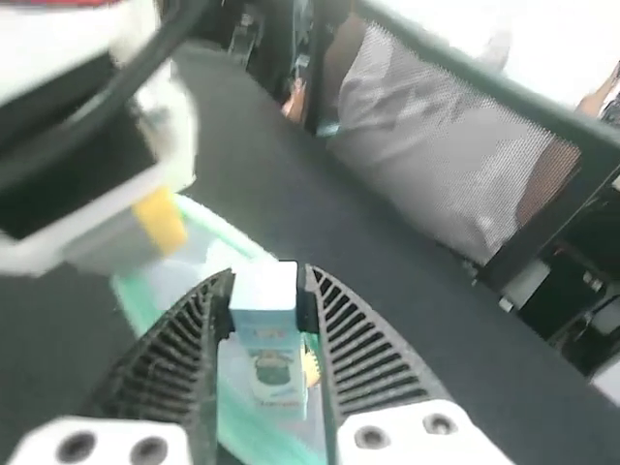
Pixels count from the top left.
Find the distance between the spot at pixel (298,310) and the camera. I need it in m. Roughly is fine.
0.12 m.

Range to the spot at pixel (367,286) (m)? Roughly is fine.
0.35 m.

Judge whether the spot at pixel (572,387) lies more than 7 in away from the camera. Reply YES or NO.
YES.

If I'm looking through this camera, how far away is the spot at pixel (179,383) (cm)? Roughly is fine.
9 cm.

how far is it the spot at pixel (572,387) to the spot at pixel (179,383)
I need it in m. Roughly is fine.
0.37 m.

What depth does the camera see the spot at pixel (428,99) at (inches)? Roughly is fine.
20 in.

